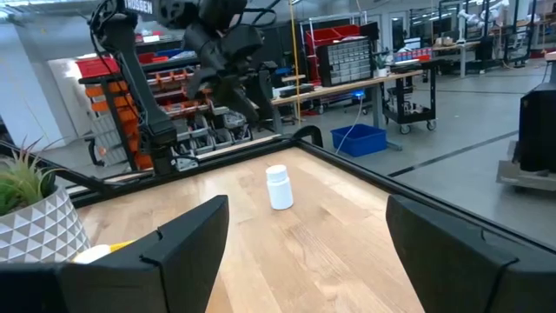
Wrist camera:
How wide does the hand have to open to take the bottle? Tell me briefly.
The true width of the bottle is 37 mm.
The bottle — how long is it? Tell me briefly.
Lengthwise, the bottle comes in at around 76 mm.
